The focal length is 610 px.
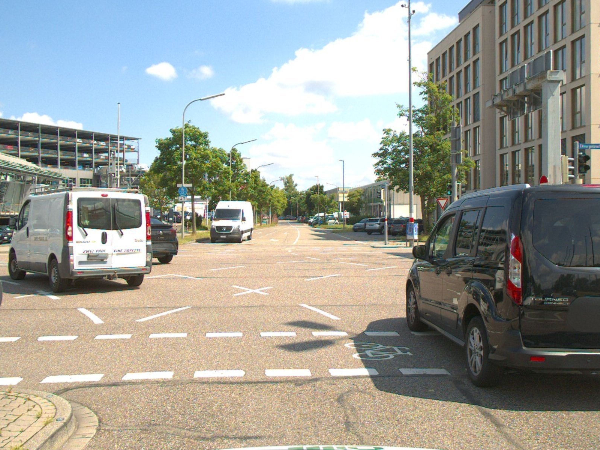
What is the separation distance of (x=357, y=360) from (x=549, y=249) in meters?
2.52

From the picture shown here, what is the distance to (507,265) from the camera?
5114mm

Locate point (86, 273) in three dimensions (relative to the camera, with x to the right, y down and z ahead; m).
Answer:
(-4.04, 0.87, 11.47)

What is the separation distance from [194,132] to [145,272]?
32.3 metres

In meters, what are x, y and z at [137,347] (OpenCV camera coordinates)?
(-1.95, 1.40, 7.30)

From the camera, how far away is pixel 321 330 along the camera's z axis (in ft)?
27.1

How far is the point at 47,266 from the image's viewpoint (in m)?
12.6

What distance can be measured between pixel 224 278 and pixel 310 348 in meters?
7.69

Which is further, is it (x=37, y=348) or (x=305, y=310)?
(x=305, y=310)

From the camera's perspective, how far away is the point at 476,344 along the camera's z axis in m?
6.84

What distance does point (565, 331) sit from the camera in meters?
4.72

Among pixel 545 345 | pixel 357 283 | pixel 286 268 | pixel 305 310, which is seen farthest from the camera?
pixel 286 268

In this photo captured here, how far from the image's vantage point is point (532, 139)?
53.4 metres

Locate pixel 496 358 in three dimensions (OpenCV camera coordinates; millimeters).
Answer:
(1746, 1130, 5375)

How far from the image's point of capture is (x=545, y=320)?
4736mm

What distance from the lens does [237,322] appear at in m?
8.81

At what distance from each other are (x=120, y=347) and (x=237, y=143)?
58002 millimetres

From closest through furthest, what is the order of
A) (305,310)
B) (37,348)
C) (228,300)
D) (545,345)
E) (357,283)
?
(545,345), (37,348), (305,310), (228,300), (357,283)

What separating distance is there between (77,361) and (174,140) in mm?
37678

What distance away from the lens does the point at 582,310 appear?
433 cm

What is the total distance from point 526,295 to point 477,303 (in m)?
0.96

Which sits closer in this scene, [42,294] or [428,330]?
[428,330]

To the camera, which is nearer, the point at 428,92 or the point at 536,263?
the point at 536,263
